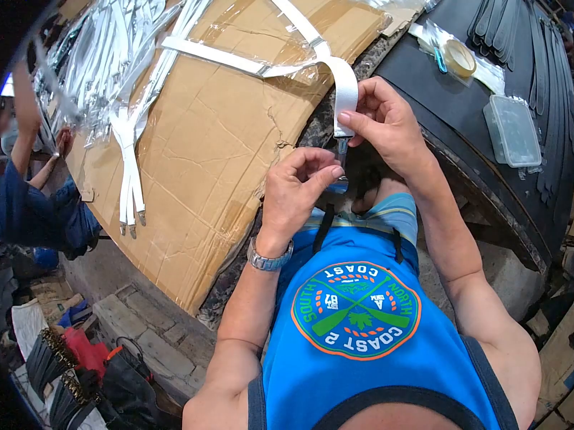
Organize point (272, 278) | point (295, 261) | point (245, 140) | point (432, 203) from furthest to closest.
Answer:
point (295, 261) → point (245, 140) → point (272, 278) → point (432, 203)

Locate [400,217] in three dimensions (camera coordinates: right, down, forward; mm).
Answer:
(297, 6, 526)

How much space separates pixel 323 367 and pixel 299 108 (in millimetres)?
369

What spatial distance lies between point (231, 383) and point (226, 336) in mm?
119

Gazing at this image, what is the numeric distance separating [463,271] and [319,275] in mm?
239

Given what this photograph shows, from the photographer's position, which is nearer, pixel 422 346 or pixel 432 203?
pixel 422 346

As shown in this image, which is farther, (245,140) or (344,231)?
(344,231)

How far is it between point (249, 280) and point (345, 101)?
0.862ft

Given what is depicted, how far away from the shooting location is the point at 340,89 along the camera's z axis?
0.672 ft

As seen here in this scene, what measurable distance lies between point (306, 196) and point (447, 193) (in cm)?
17.6

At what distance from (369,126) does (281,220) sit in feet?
0.497

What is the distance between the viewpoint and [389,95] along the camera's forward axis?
0.626 feet

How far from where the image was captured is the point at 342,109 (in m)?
0.229

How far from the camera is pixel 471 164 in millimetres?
332

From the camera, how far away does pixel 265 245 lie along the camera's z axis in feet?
0.913

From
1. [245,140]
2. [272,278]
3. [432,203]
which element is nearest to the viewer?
[432,203]

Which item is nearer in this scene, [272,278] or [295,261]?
[272,278]

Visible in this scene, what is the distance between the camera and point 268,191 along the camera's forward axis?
0.897 ft

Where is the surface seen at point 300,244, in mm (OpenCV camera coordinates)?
(31, 66, 497)

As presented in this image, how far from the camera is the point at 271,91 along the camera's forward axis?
340mm

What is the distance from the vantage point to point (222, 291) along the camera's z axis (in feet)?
1.351

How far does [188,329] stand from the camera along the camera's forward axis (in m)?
1.334

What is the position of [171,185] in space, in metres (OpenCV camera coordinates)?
(-0.231, -0.059, 0.393)
